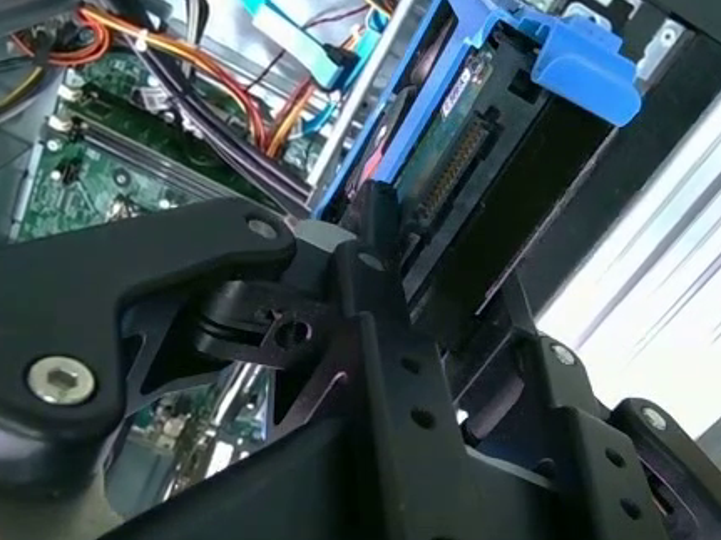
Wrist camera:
Input: does the camera sit more than 6.1 cm from the disk at (465, 104)
True or false?
Output: true
Input: Find the distance between the point at (248, 17) and the disk at (465, 104). In cm, please.
Output: Roughly 29 cm in a straight line.
Input: Need depth of the point at (293, 15) from the camera. In cm, please.
Output: Looks like 38 cm.
